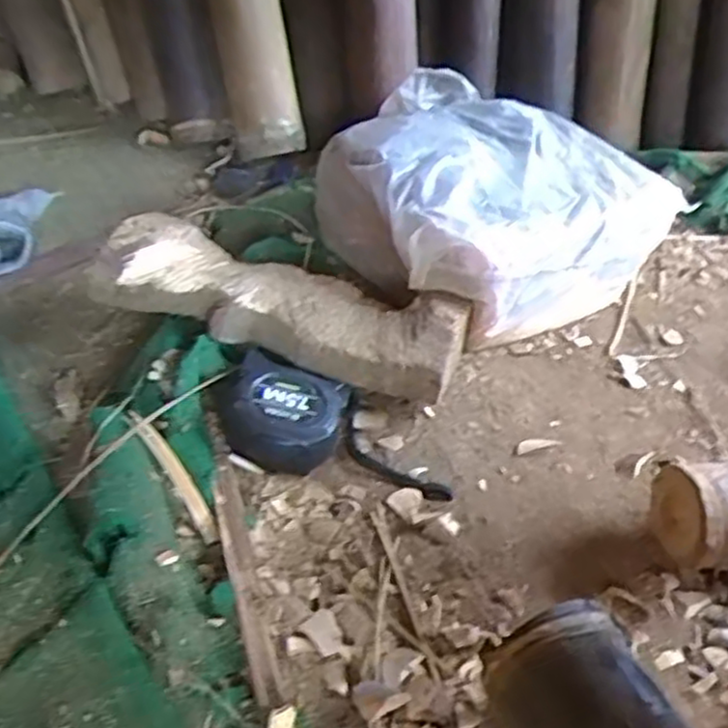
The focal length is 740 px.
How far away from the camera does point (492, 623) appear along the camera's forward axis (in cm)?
44.4

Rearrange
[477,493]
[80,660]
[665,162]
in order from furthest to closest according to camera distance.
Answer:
[665,162], [477,493], [80,660]

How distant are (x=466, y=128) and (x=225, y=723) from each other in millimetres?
540

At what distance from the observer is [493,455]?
1.818 ft

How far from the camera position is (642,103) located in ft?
3.23

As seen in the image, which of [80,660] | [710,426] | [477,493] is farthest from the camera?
[710,426]

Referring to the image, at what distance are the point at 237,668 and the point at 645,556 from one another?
27.2 centimetres

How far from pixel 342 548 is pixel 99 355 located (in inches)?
10.53

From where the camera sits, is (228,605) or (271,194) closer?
(228,605)

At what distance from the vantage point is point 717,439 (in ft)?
1.95

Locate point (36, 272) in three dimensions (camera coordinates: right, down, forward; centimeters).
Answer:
(-29.7, -8.3, 67.5)

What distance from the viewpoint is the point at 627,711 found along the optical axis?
1.120 ft

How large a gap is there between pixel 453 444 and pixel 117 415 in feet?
0.79

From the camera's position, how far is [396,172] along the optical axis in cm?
62.9

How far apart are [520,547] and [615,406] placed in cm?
18.6

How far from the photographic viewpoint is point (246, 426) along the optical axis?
505 mm

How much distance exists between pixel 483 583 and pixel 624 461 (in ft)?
0.56

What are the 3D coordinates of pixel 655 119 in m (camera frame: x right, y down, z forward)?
(0.390, -0.328, 0.998)

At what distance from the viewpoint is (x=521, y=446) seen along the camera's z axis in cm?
56.3

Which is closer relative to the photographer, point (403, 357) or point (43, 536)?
point (43, 536)

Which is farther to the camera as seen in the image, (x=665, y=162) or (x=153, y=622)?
(x=665, y=162)

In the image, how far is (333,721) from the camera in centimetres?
39.2

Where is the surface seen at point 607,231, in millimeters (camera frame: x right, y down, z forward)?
(211, -115, 646)
